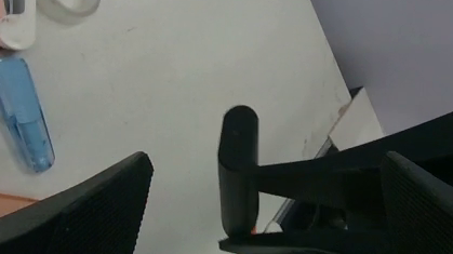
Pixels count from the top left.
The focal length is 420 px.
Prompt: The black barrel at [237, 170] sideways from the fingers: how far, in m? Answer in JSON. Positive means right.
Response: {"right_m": -0.012}

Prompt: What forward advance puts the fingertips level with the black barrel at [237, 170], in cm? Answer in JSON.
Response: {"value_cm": 2.5}

